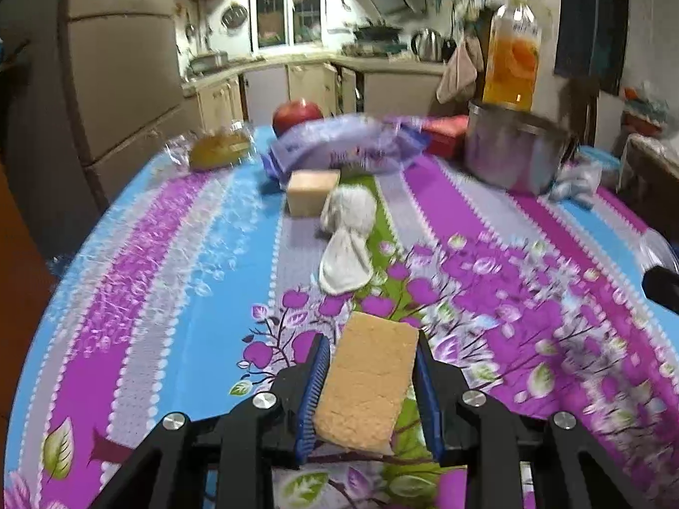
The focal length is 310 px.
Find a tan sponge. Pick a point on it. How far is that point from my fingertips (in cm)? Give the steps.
Where the fingertips would meet: at (370, 349), depth: about 13.1 cm
Tan sponge: at (367, 383), depth: about 9.2 cm
Forward = object depth - fingertip depth = 9.2 - 13.1 = -3.9 cm
Right of the fingertips: about -0.1 cm
Down from the fingertips: about 0.1 cm
Straight-line distance = sqrt(forward^2 + right^2 + down^2) = sqrt((-3.9)^2 + (-0.1)^2 + 0.1^2) = 3.9 cm
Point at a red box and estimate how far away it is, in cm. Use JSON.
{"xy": [447, 134], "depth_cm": 37.7}
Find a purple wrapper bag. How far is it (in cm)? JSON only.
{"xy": [347, 144], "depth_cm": 31.1}
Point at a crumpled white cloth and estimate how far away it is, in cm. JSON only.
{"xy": [347, 234], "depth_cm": 23.5}
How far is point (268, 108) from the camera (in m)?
2.463
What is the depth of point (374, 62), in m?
1.257
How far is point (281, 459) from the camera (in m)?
0.062
